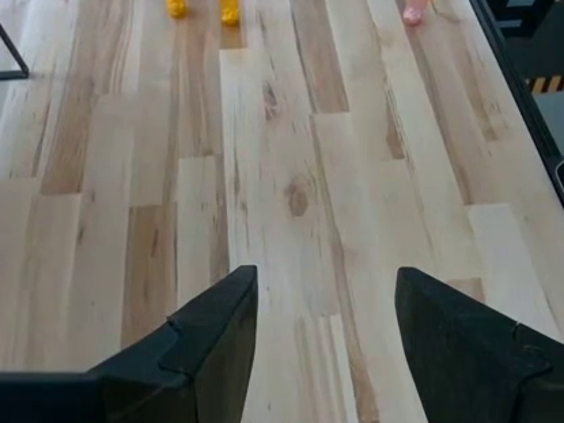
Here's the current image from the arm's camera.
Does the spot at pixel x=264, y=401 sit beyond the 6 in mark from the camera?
Yes
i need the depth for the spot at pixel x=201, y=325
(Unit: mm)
73
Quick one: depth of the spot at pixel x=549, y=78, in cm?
153.8
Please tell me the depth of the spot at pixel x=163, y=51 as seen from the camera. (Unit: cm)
49.1
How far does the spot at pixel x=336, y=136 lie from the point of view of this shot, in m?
0.440
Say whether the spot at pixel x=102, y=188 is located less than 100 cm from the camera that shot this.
Yes
